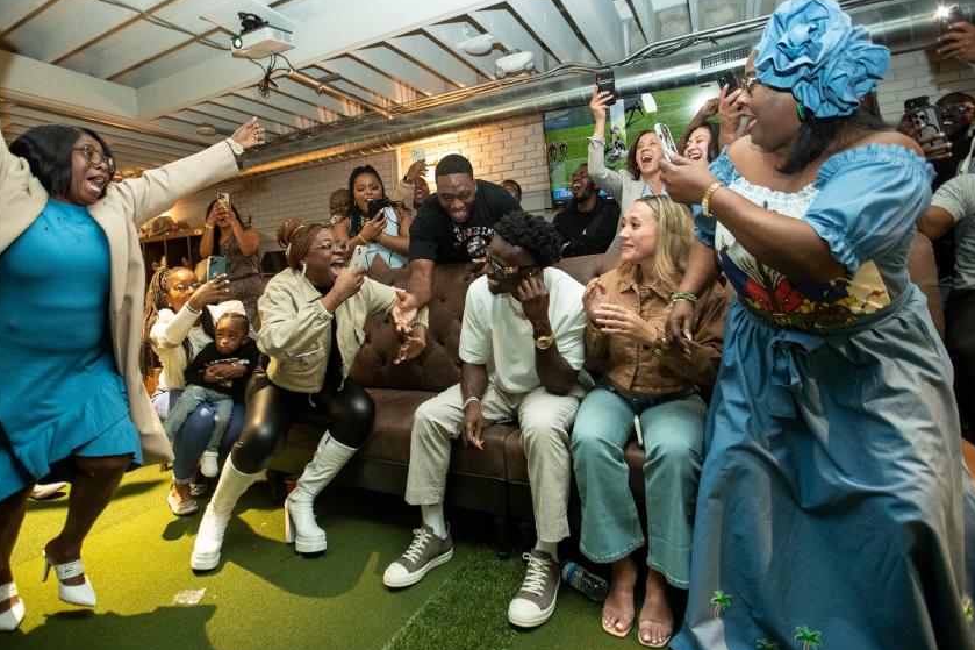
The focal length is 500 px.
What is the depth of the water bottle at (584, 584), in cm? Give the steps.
Edges: (562, 567), (607, 595)
Real size ≈ 20.2 cm
Size in pixels = √((607 − 562)² + (595 − 567)²) = 53 px
Depth = focal length × real size ÷ size in pixels = 500 × 20.2 ÷ 53 = 190.6 cm
